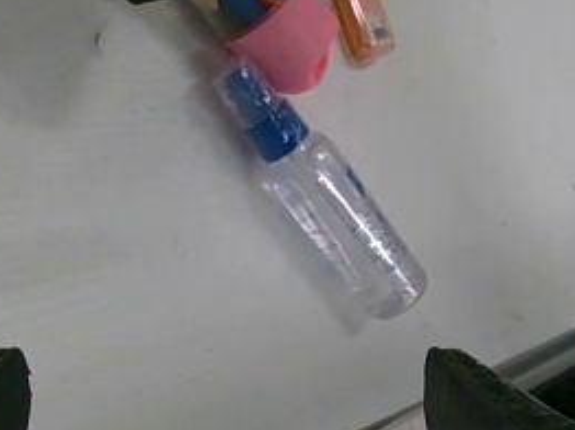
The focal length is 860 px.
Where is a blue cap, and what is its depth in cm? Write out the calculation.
Pixel: (271, 119)
Edges: (225, 73), (293, 153)
Size in the image = √((293 − 225)² + (153 − 73)²) = 105 px
Actual size ≈ 4.2 cm
Distance = focal length × actual size / size in the image = 860 × 4.2 / 105 = 34.4 cm
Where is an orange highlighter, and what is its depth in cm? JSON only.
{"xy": [367, 36], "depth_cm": 41.0}
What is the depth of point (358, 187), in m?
0.369
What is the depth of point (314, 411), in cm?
37.4
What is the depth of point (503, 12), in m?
0.517
